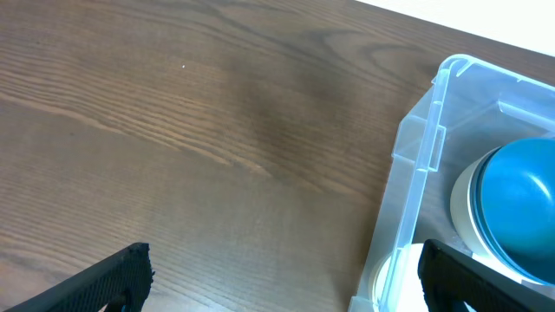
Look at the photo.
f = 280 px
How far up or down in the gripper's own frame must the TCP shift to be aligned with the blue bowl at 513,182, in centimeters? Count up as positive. -12.8
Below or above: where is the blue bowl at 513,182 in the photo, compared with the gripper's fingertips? above
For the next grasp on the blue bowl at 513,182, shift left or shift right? right
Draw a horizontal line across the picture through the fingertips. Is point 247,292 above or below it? below
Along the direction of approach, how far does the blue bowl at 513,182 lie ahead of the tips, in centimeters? 25.8
